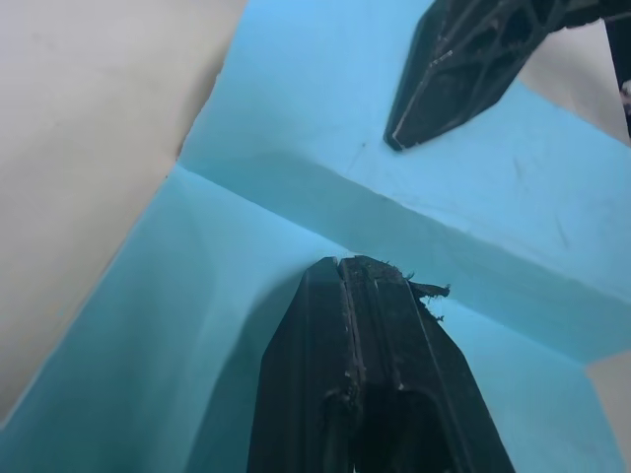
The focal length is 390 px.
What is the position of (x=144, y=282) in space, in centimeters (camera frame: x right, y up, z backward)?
(-3.5, -1.0, -7.9)

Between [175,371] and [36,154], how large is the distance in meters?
0.06

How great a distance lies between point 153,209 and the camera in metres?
0.09

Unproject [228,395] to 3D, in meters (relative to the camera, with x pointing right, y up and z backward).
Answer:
(-0.017, -0.032, -0.076)

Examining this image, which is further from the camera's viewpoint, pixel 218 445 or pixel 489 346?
pixel 489 346

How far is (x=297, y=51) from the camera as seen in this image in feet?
0.29

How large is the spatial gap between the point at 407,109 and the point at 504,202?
0.04m

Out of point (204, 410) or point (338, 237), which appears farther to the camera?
point (338, 237)

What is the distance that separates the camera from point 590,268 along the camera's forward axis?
4.07 inches

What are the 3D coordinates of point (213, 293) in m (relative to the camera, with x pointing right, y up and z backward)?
(-0.022, -0.012, -0.085)

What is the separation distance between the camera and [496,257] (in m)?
0.10

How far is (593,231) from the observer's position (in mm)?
107

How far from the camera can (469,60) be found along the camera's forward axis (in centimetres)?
9.5

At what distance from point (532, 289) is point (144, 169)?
105 millimetres

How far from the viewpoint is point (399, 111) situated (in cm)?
9.6

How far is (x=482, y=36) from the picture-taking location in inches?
3.65

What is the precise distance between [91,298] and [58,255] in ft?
0.04

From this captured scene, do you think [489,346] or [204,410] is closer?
[204,410]

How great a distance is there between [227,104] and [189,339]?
5.3 centimetres

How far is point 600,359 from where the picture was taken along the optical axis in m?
0.12

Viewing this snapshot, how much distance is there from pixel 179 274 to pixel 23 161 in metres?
0.04
